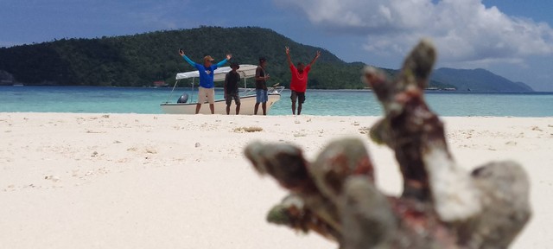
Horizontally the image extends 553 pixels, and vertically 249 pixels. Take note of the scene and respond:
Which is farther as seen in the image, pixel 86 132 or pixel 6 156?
pixel 86 132

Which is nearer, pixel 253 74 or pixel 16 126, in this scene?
pixel 16 126

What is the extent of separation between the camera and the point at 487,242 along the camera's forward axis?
104 cm

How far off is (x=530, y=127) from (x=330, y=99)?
91.4ft

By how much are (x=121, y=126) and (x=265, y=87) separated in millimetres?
4562

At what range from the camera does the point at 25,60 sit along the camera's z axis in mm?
76562

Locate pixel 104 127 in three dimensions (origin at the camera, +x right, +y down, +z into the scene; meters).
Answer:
(-3.00, 0.05, 8.77)

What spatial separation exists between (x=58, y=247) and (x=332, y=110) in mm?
20810

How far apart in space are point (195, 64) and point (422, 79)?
10619 mm

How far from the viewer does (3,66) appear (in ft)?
247

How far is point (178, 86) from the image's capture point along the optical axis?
69.2 metres

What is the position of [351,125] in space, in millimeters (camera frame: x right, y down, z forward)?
(1390, 24, 9312)

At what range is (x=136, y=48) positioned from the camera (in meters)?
78.0

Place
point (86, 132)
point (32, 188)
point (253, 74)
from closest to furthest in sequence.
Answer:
point (32, 188) < point (86, 132) < point (253, 74)

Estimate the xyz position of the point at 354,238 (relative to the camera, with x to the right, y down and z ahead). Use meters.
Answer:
(0.15, 0.22, 0.98)

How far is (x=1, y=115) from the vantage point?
11.2 meters

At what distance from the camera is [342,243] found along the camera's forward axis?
126 cm

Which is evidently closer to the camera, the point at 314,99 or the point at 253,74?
the point at 253,74

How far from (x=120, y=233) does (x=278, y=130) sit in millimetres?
5196

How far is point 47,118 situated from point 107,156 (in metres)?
6.02

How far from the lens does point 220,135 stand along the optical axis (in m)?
7.38

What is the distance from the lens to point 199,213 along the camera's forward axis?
358 centimetres

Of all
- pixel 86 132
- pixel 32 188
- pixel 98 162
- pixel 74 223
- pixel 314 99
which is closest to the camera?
pixel 74 223
